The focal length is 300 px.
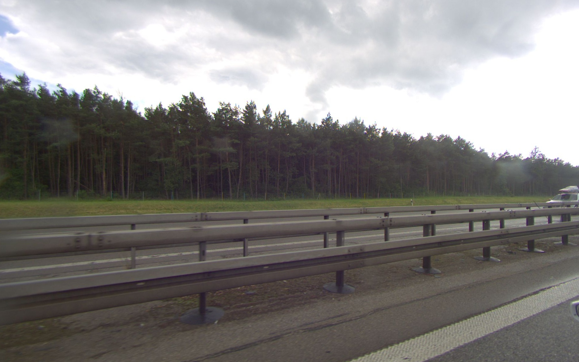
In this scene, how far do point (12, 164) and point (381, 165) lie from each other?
194ft

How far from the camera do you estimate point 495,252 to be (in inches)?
262

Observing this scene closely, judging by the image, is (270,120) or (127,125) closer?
(127,125)

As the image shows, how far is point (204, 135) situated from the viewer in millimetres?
47638

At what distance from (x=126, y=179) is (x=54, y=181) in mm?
10349

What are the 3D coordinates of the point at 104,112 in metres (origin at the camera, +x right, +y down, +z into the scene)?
(-25.92, -9.25, 42.60)

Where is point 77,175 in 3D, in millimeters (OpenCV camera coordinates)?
(-27585, -630, 39604)

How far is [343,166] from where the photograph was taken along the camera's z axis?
199ft

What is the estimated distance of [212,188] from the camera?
184 ft

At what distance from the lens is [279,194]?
49.6 m

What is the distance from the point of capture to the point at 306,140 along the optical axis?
5443 centimetres

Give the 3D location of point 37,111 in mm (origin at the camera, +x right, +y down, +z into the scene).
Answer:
(-29809, -7853, 36005)

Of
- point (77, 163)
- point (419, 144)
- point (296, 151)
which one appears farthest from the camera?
point (419, 144)

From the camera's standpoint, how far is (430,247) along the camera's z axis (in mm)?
5005

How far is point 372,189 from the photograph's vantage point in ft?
212

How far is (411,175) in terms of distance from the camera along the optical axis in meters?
67.6

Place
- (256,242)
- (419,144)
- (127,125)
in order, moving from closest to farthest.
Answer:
1. (256,242)
2. (127,125)
3. (419,144)

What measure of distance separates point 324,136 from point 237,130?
1677cm

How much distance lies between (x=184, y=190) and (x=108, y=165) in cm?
1076

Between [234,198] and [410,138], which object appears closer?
[234,198]

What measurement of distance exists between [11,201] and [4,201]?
0.78 ft

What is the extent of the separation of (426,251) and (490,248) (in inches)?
140

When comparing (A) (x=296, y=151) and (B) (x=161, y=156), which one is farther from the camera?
(A) (x=296, y=151)
